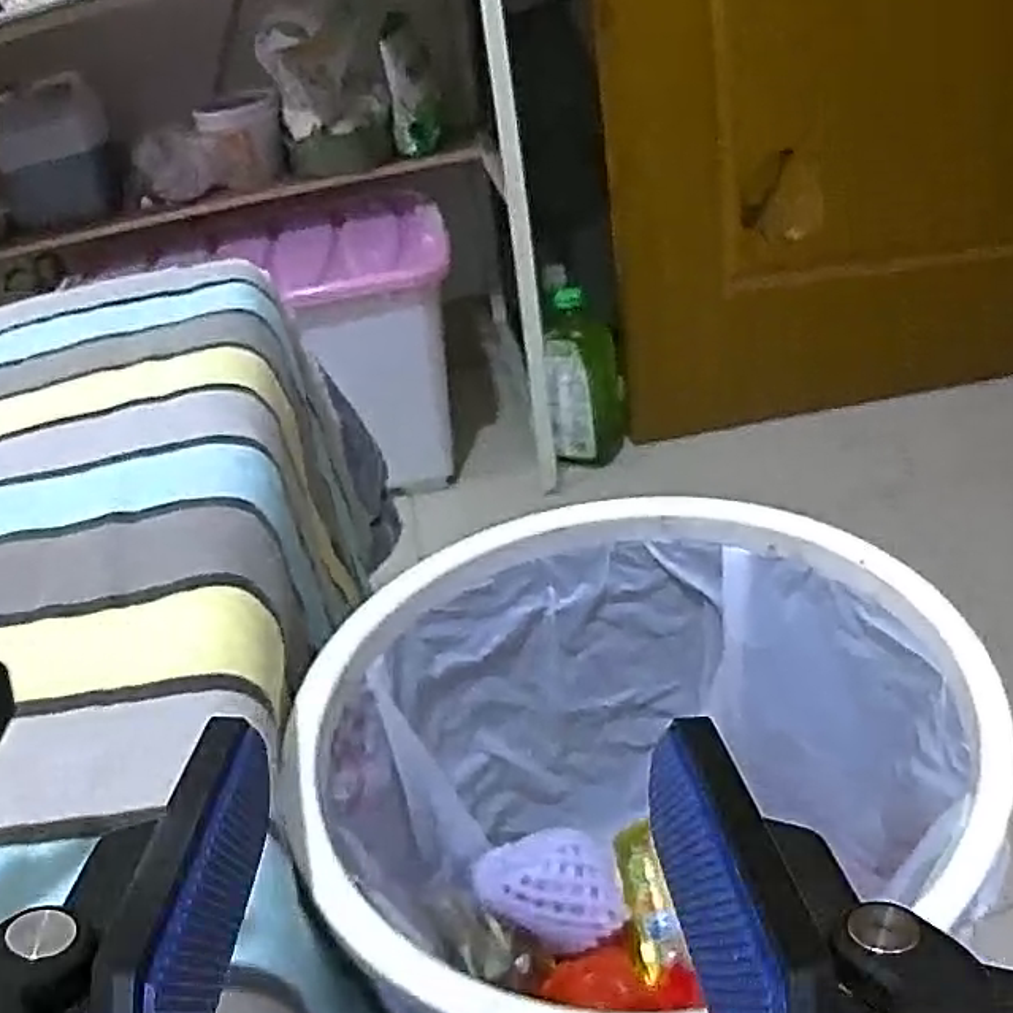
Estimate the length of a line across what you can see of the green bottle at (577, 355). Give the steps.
Actual size: about 24.3 cm
Edge pixels: (563, 279), (598, 462)
Apparent size = sqrt((598 - 563)^2 + (462 - 279)^2) = 186 px
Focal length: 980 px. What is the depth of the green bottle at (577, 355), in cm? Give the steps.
Depth = focal length * actual size / apparent size = 980 * 24.3 / 186 = 128.0 cm
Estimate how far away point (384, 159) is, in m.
1.269
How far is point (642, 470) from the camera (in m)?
1.270
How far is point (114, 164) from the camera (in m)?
1.278
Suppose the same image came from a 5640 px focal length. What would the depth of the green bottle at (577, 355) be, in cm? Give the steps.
Depth = focal length * actual size / apparent size = 5640 * 24.3 / 186 = 736.8 cm
